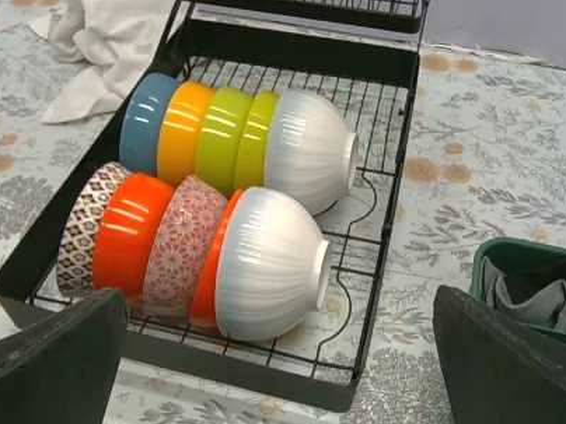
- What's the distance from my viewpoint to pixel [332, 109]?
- It's about 0.476 meters away.
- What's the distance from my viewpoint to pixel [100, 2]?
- It's about 0.649 meters away.
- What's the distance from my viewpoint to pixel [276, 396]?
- It's about 0.403 meters away.
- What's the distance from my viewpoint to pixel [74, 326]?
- It's about 0.112 meters away.
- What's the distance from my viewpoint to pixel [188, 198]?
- It's about 0.402 meters away.
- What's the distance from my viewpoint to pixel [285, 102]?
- It's about 0.463 meters away.
